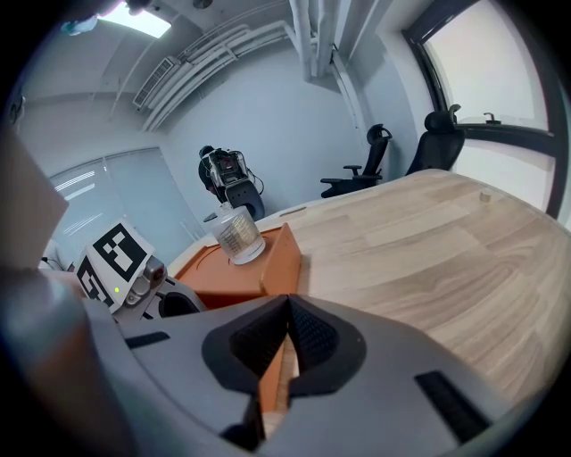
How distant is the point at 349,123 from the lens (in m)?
1.48

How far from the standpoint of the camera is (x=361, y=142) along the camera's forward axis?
50.38 inches

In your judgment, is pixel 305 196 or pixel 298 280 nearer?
pixel 298 280

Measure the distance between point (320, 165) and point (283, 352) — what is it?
2030mm

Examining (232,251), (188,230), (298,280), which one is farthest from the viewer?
(188,230)

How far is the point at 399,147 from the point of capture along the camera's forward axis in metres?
0.93

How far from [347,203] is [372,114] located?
1561 mm

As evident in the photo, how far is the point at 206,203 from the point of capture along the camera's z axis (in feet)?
7.38

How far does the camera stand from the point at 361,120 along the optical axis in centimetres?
111.5

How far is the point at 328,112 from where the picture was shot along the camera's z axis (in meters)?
1.46

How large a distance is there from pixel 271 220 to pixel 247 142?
71.04 inches

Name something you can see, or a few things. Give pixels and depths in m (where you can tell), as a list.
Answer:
- orange box [284,252]: 0.204 m
- glass bottle [236,235]

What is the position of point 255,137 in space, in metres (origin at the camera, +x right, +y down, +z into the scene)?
(-0.469, -1.311, 1.733)

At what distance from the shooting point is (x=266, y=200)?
2160 mm

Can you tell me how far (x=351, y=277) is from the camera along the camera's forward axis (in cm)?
18.8

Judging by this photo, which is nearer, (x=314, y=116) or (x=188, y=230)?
(x=314, y=116)

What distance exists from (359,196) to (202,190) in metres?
2.52

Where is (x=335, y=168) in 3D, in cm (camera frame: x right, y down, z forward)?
(68.8, -85.1, 178.3)
